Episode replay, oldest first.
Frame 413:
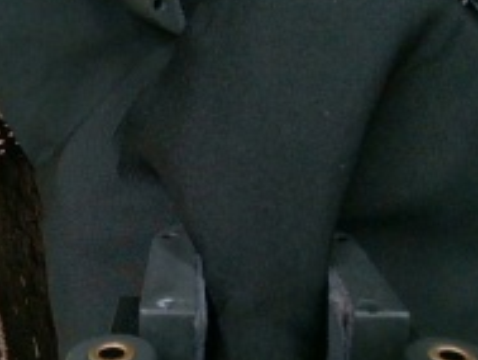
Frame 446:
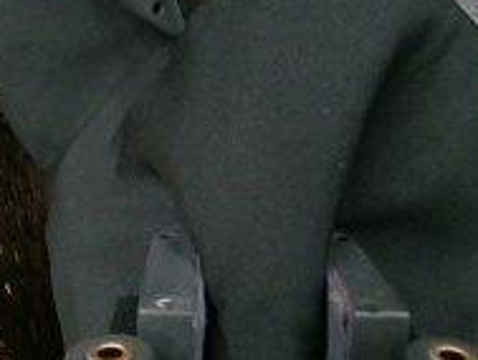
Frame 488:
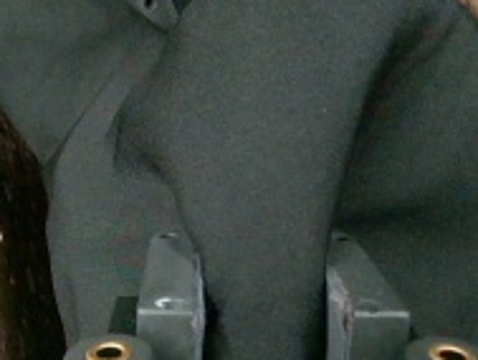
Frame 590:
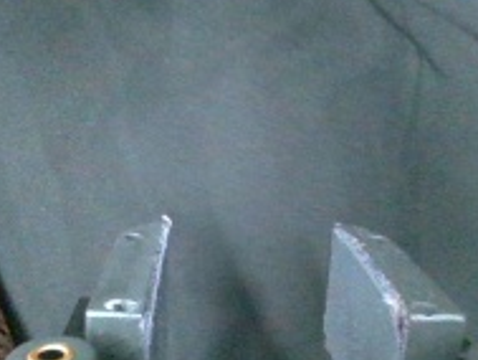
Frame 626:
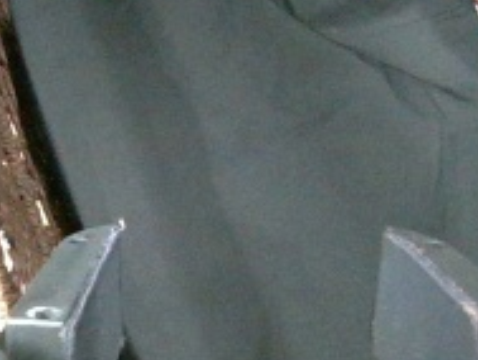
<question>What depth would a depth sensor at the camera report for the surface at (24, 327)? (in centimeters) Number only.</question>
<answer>6.7</answer>
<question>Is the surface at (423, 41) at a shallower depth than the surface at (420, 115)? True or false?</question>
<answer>False</answer>
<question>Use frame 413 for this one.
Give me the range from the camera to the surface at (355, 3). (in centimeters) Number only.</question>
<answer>8.6</answer>
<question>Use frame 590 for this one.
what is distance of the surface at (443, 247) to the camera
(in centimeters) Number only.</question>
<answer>18.7</answer>
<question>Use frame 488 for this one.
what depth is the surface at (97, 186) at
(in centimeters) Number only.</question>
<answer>13.4</answer>
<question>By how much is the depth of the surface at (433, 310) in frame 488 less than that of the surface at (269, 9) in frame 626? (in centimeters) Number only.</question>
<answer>13.1</answer>
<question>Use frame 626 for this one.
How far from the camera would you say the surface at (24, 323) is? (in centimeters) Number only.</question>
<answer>6.8</answer>
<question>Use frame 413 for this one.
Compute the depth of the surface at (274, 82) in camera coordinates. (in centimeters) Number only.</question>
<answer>8.4</answer>
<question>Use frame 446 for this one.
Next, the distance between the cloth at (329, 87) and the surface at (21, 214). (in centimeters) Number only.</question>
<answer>30.6</answer>
